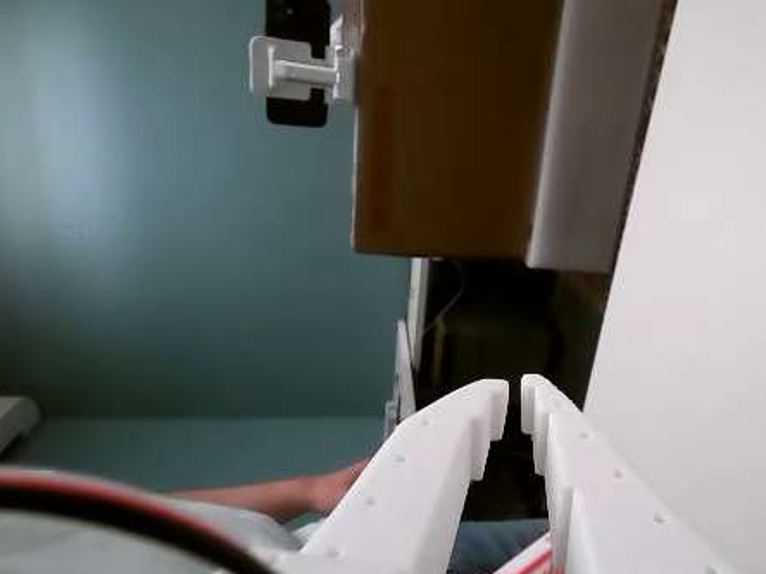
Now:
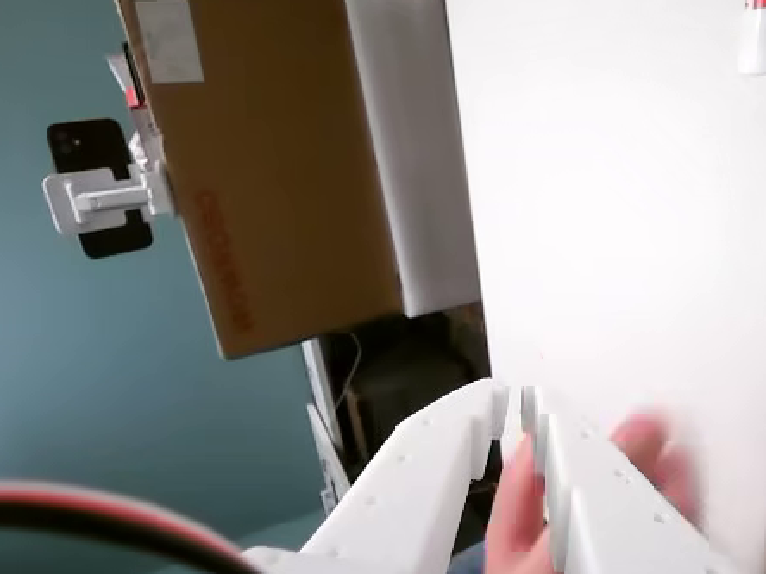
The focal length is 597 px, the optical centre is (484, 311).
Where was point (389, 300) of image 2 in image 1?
[515, 244]
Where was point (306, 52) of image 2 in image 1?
out of view
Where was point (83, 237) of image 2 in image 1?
[270, 100]
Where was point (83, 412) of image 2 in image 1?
[214, 261]
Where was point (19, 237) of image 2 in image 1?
[207, 88]
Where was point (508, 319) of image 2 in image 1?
[639, 293]
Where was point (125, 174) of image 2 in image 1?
[320, 54]
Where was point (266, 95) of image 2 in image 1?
[469, 13]
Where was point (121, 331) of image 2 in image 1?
[266, 200]
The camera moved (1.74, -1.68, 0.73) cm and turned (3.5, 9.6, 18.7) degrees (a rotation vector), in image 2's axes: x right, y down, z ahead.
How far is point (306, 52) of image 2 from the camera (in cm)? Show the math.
In image 1: out of view, so can't triangulate
Depth by eye ≈ 88.0 cm
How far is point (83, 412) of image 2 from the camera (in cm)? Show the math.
In image 1: (214, 261)
Lens distortion: small
With the camera's turn undone = (214, 261) rotated by (-3.5, -9.6, -18.7) degrees = (88, 409)
Parallax in x = 88 − 83 = 5 px, too small to triangulate
Depth by eye ≈ 328.6 cm
